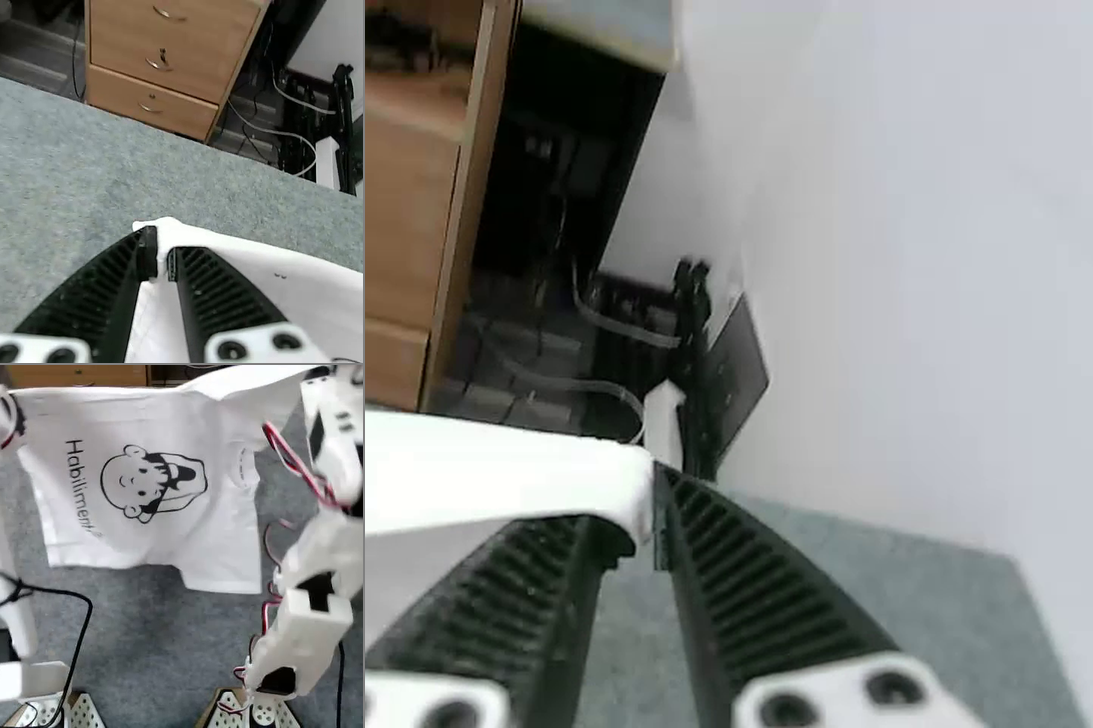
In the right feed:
Camera distance of point (407, 364) (mm)? Format: JSON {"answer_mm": 1107}
Based on this photo, what's the distance between point (407, 364) and point (750, 179) (mm)? Format: JSON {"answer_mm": 690}
In this picture, how far from the camera is point (953, 242) (mm)? Format: JSON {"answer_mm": 664}
In three-dimensional space, how far apart are point (953, 242) and point (713, 625) (mm)? Format: JSON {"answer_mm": 631}
Report the depth value at point (713, 625). Answer in mm. Format: JSON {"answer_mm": 89}
Which is farther from the spot the photo was taken from, point (421, 56) or point (729, 90)? Format: JSON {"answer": "point (729, 90)"}
what is distance of point (750, 179) to the camera
Answer in mm. Format: JSON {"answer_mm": 1283}
Please tell me the depth of point (1033, 248) as seen from the camera. Answer in mm. Format: JSON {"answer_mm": 571}
